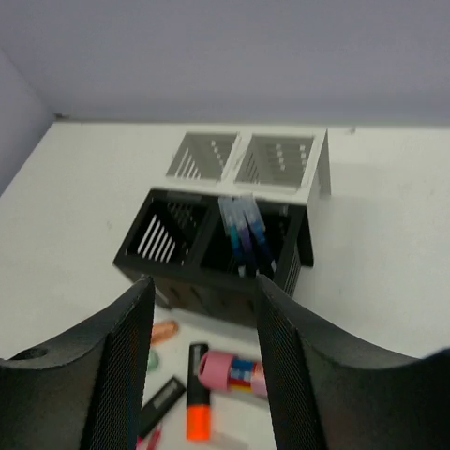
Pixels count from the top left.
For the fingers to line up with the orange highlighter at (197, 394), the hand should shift 1.1 centimeters left.
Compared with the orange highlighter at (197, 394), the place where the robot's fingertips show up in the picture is higher.
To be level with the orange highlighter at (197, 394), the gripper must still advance 4.1 centimeters.
